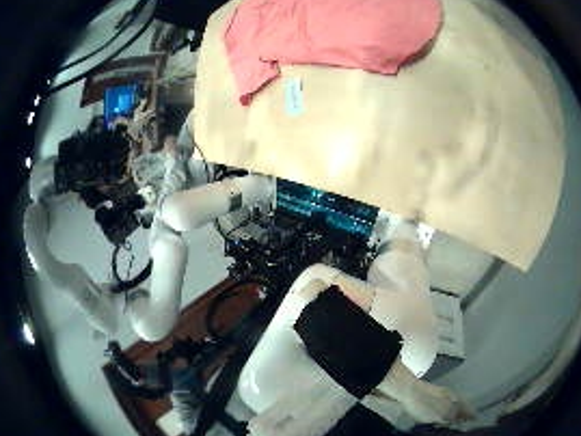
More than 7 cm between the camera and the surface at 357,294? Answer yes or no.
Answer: Yes.
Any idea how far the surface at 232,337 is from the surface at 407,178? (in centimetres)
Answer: About 73.9 cm.
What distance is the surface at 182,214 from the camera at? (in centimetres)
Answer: About 32.7 cm.
